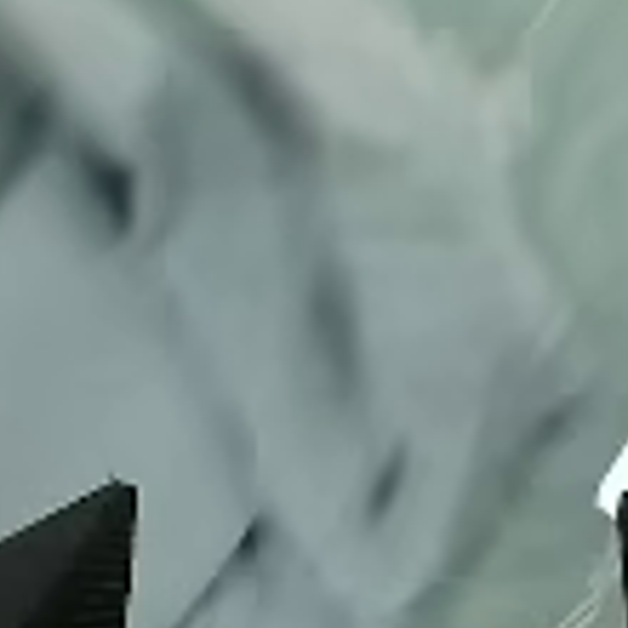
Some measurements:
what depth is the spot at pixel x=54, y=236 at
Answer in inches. 14.6
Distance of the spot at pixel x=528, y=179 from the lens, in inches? 16.5
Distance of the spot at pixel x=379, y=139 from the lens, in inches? 15.9
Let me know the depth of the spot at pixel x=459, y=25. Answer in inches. 16.3
